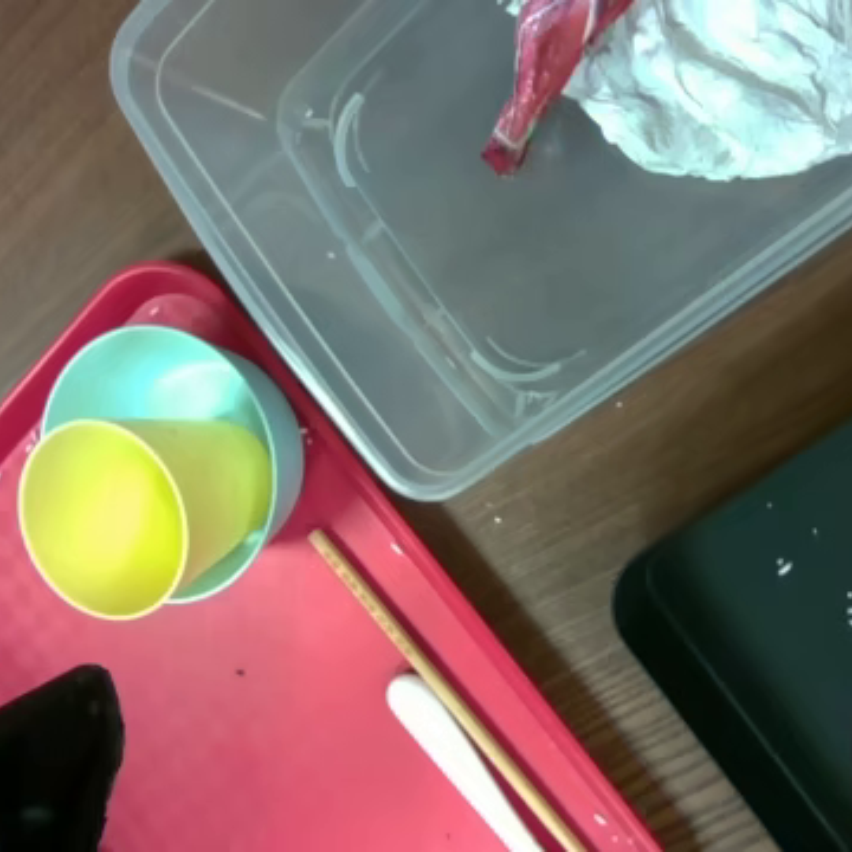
| left or right the yellow cup | left |
